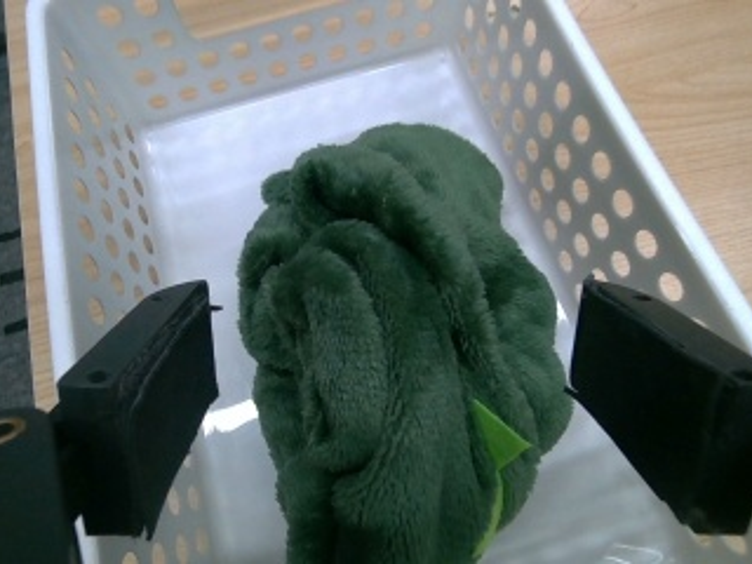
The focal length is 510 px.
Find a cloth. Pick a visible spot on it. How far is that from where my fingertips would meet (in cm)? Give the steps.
Where the fingertips would meet: pixel (384, 316), depth ≈ 11.4 cm
Cloth: pixel (395, 341), depth ≈ 11.0 cm
Ahead = object depth - fingertip depth = 11.0 - 11.4 = -0.4 cm
Right of the fingertips ≈ 0.2 cm
Down from the fingertips ≈ 0.5 cm
Straight-line distance = sqrt(ahead^2 + right^2 + down^2) = sqrt((-0.4)^2 + 0.2^2 + 0.5^2) = 0.7 cm
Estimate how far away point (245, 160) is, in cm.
23.5
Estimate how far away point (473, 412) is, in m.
0.123
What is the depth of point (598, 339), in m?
0.090
